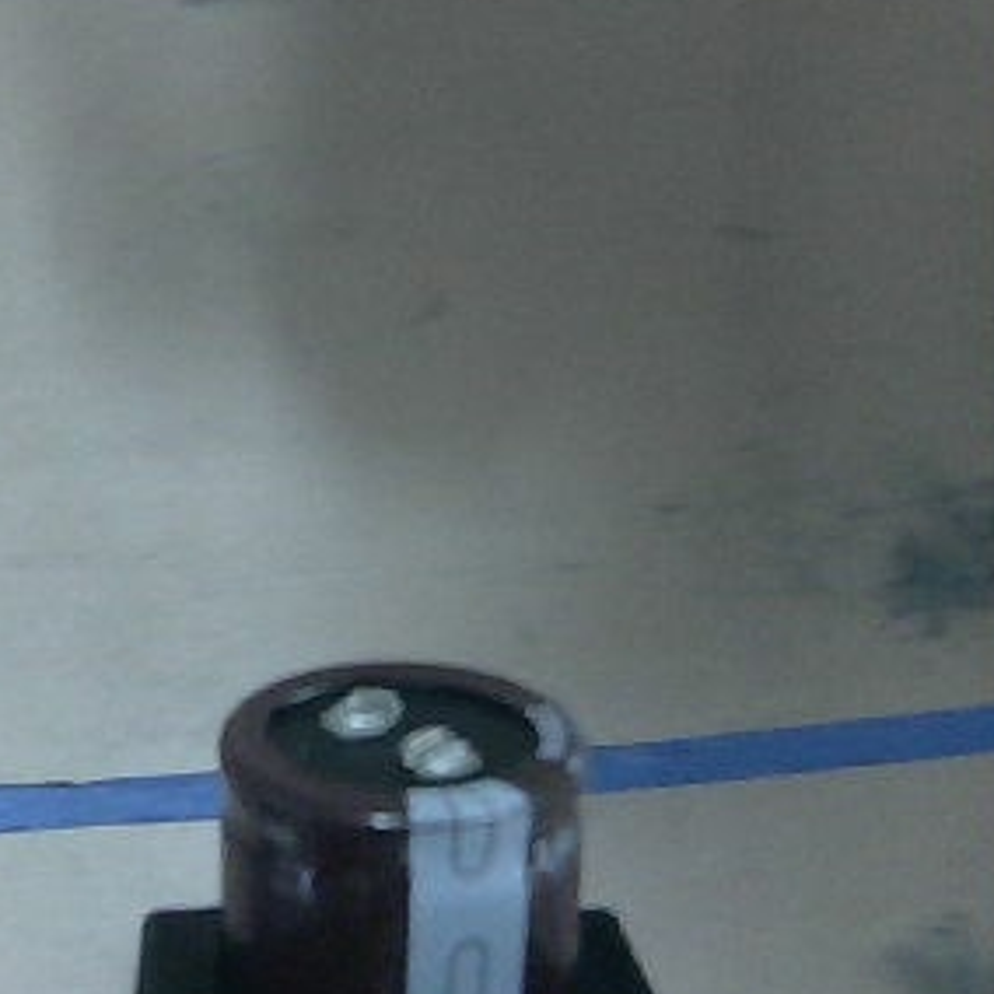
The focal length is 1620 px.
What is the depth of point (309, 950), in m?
0.120
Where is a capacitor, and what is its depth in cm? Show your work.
Location: (400, 792)
Endpoints: (222, 962), (572, 967)
Span in pixels = √((572 − 222)² + (967 − 962)²) = 350 px
Real span ≈ 2.8 cm
Distance = focal length × real span / span in pixels = 1620 × 2.8 / 350 = 13.0 cm
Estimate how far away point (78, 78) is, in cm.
29.8
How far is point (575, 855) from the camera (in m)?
0.125
